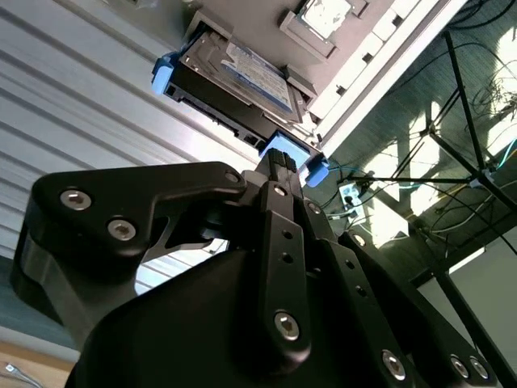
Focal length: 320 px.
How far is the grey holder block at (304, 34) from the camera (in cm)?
29.9
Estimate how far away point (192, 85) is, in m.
0.18
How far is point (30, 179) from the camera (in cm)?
39.5
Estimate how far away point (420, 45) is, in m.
0.31
